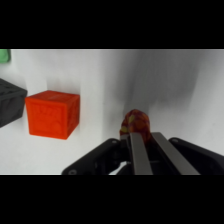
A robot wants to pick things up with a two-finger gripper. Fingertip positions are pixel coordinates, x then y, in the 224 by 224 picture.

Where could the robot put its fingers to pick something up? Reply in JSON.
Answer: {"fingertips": [[40, 86], [77, 132]]}

